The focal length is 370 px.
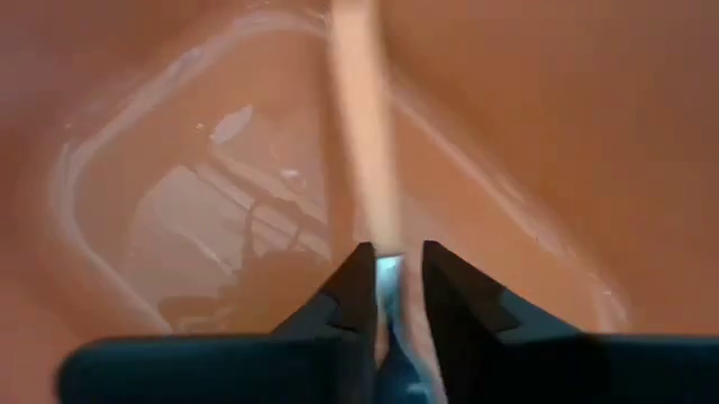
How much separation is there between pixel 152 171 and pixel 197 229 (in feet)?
0.094

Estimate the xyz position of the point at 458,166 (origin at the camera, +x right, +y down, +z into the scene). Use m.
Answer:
(0.045, -0.015, 0.163)

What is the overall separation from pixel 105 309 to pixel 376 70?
14.2cm

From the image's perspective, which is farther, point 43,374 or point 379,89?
point 379,89

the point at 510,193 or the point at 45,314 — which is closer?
the point at 45,314

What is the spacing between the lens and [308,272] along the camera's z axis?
141 millimetres

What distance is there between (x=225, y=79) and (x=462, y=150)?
0.346 feet

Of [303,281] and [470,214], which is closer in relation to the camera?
[303,281]

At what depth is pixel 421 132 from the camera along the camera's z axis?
164 mm

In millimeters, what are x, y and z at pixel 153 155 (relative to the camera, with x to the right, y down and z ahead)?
(-78, -17, 139)

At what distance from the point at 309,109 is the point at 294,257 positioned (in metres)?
0.062

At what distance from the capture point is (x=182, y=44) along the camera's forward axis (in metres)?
0.146

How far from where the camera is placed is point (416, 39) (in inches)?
5.91

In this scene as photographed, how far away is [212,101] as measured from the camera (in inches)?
5.73

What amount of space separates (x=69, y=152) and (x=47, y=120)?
0.012m

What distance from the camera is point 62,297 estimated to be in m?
0.124

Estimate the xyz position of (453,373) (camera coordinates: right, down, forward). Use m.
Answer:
(0.021, 0.038, 0.080)

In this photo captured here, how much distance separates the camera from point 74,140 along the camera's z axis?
132mm

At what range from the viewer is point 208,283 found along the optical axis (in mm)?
132

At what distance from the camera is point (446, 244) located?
0.511 ft

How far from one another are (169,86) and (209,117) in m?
0.020
